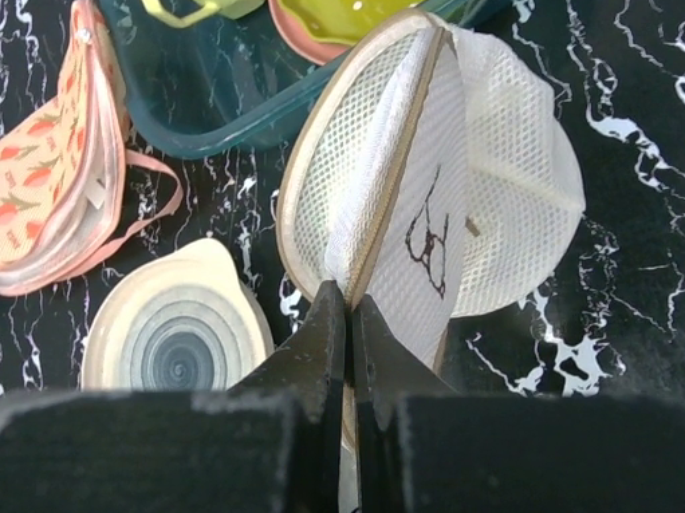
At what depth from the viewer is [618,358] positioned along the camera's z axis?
0.318m

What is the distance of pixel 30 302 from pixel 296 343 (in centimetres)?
53.4

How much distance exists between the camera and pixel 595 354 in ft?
1.060

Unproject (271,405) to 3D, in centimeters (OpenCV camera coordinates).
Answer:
(-0.5, 1.0, 3.4)

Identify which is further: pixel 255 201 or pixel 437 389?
pixel 255 201

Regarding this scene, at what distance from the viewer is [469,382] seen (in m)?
0.351

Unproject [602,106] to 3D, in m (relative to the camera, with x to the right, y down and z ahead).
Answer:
(0.174, -0.100, 0.341)

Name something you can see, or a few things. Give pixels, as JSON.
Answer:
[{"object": "bag", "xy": [499, 198]}]

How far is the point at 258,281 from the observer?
0.429 meters

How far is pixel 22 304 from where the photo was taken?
53.9 cm

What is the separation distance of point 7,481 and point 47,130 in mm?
588

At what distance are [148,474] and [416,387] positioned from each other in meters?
0.055

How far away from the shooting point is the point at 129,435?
3.2 centimetres

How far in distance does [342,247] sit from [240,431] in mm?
104

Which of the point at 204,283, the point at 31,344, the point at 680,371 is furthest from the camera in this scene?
the point at 31,344

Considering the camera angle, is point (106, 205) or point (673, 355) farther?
point (106, 205)

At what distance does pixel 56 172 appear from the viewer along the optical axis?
19.11 inches

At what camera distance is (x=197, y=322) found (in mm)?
435
